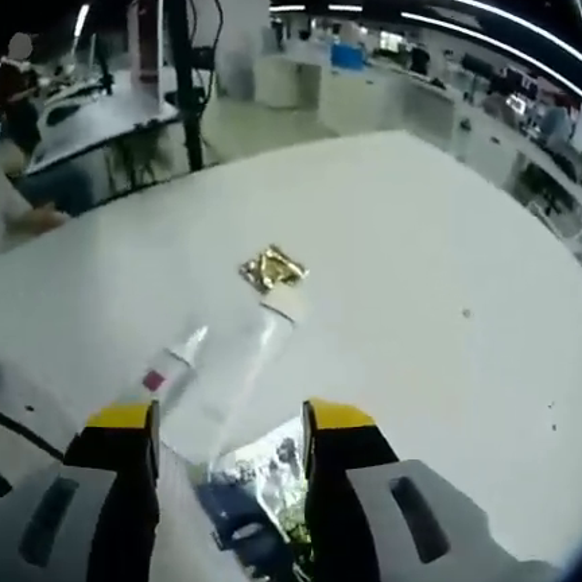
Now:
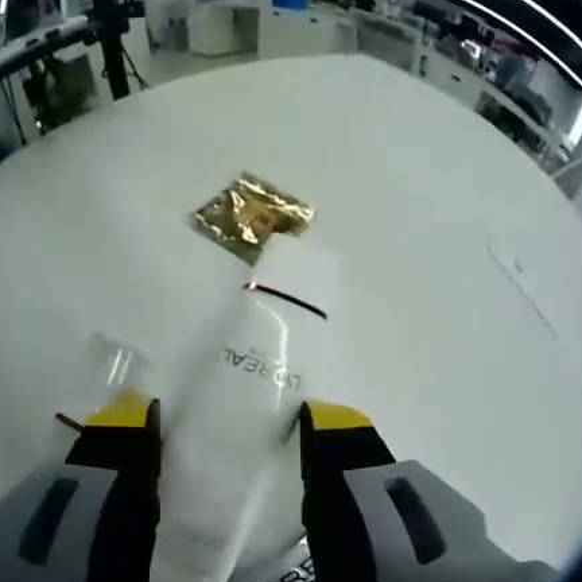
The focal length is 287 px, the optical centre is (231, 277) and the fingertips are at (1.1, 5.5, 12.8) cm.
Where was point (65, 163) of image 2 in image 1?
[156, 220]
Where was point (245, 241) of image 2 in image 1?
[265, 287]
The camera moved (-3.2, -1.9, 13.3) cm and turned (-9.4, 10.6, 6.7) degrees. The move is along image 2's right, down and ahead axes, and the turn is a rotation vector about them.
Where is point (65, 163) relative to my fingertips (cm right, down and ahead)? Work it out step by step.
Match in image 1: (156, 220)
Lens distortion: too large to triangulate
Depth ≈ 23.4 cm
Right of the camera ≈ -16.5 cm
Down from the camera ≈ -11.3 cm
Offset = (right, down, depth) − fingertips = (-16.5, -11.3, 23.4) − (1.1, 5.5, 12.8) = (-17.6, -16.8, 10.6) cm
Between the fingers? no
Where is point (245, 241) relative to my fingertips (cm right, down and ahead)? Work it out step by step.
Match in image 1: (265, 287)
Lens distortion: small
With the camera's turn undone = (265, 287) rotated by (9.4, -10.6, -6.7) degrees = (210, 239)
Shift in x = 210 − 245 = -35 px
Pixels from centre = 210 − 231 = -21 px
Depth = (focal length × move right − pixels from centre × move ahead) ÷ shift = (287 × (-3.2) − (-21) × 13.3) ÷ (-35) = (-918.4 − (-279.3)) ÷ (-35) = -639.1 ÷ (-35) = 18.3 cm
Right of the camera = (x − centre x) × depth ÷ focal length = (245 − 231) × 18.3 ÷ 287 = 0.9 cm
Down from the camera = (y − centre y) × depth ÷ focal length = (241 − 277) × 18.3 ÷ 287 = -2.3 cm
Offset = (right, down, depth) − fingertips = (0.9, -2.3, 18.3) − (1.1, 5.5, 12.8) = (-0.2, -7.8, 5.5) cm
Between the fingers? no
